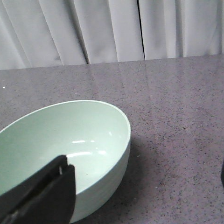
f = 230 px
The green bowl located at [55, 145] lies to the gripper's left.
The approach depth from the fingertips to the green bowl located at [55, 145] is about 24.3 centimeters.
